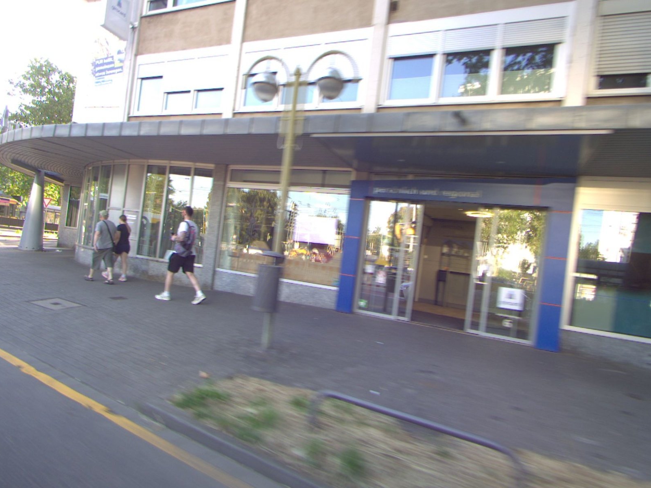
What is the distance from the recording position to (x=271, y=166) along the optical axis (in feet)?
31.0

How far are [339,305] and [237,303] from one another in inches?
85.8

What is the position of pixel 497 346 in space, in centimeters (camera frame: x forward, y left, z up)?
(698, -295, -170)

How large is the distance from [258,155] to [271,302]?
14.0ft

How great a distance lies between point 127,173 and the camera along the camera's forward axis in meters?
10.8

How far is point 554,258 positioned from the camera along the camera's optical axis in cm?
702

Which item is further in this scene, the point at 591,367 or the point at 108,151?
the point at 108,151

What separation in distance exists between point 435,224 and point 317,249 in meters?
5.19

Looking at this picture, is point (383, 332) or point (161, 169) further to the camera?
point (161, 169)

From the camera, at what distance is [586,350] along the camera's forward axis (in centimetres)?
690

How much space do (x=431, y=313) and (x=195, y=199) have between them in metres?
6.83

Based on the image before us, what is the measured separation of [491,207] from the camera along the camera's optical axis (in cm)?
776

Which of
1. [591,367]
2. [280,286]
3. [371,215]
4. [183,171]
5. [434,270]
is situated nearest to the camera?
[280,286]

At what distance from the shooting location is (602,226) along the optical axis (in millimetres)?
7279

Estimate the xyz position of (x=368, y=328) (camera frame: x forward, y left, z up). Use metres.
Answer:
(7.24, -0.77, -1.47)

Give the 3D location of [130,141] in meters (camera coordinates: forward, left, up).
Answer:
(8.62, 4.25, 2.15)

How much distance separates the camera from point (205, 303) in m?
8.04

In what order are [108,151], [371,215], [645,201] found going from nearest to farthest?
[645,201] → [371,215] → [108,151]

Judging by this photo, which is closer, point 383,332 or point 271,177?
point 383,332

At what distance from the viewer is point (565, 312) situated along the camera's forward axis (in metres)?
7.05

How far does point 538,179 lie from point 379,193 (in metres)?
2.87

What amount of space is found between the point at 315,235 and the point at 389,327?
9.05 ft

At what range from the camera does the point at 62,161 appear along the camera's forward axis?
12281 mm
